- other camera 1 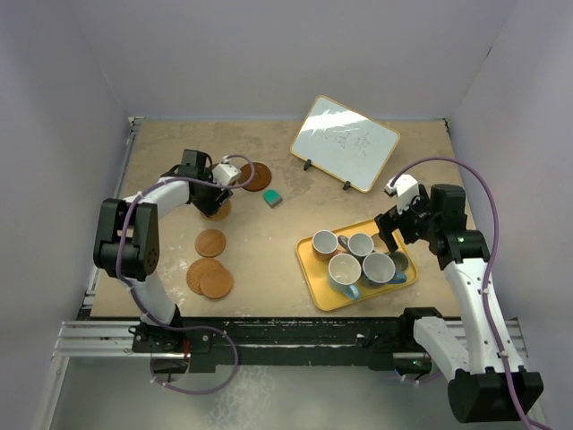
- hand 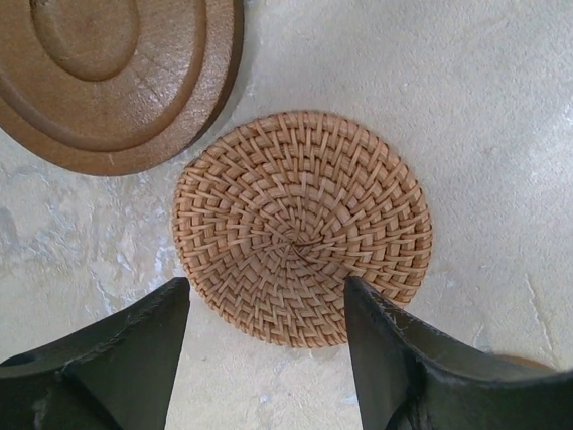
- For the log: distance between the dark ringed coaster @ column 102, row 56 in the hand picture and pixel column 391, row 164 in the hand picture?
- about 10.8 centimetres
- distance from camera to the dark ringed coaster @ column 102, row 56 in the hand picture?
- about 13.7 centimetres
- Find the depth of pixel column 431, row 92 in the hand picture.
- about 12.9 centimetres
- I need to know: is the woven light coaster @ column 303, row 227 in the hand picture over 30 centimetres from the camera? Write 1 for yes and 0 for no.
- 0
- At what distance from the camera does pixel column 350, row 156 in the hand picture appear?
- about 13.6 centimetres
